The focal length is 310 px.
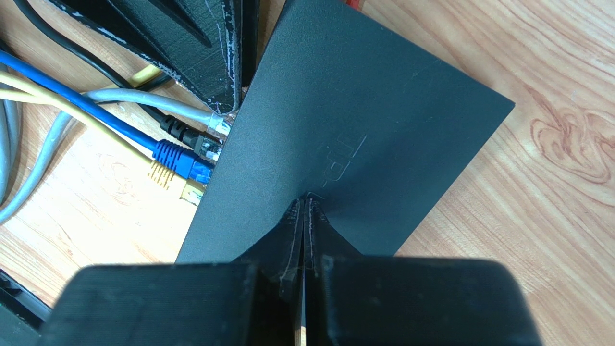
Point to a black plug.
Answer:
(179,132)

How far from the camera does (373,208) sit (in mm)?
146

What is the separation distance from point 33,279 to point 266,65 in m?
0.290

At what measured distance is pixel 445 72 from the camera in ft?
0.399

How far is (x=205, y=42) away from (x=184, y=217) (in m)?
0.129

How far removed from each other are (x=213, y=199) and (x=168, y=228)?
0.081 meters

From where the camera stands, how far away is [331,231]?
0.103 m

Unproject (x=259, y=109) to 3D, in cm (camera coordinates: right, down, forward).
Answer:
(-1.9, -2.7, 13.6)

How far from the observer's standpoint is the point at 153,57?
118 millimetres

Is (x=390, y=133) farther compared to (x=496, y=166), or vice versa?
(x=496, y=166)

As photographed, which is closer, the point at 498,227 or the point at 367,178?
the point at 367,178

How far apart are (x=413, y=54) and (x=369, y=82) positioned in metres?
0.020

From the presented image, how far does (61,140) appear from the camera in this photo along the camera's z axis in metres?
0.207

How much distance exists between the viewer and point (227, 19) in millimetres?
108

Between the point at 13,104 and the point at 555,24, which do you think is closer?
the point at 555,24

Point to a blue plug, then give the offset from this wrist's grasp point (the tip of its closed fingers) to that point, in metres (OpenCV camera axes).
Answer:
(180, 157), offset (-0.062, -0.024, 0.009)

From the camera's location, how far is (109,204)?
0.218 meters

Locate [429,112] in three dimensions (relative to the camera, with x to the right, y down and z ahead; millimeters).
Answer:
(52, -25, 128)

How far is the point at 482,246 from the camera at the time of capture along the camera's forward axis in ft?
0.565
